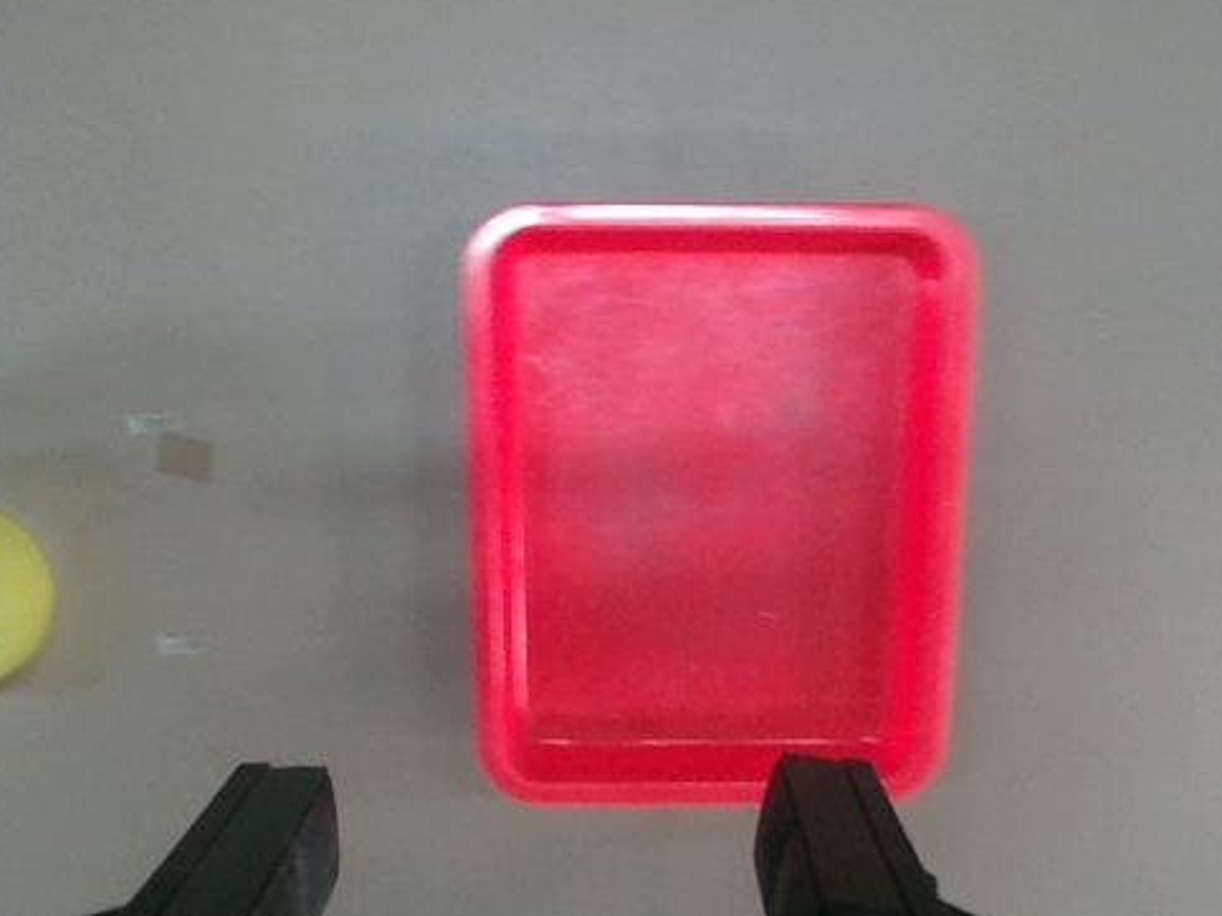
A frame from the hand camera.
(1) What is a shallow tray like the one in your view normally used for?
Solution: Holding or carrying items
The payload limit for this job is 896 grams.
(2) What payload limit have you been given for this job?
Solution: 896 grams
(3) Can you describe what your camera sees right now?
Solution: An empty red rectangular tray with rounded corners sits on a plain grey surface. Part of a rounded yellow object shows at the left edge, near a few small patches that look like tape. Two dark gripper fingers reach in from the bottom of the view.
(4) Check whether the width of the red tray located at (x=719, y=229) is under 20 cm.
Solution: nope
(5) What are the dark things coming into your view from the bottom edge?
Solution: They are the two fingers of your gripper.
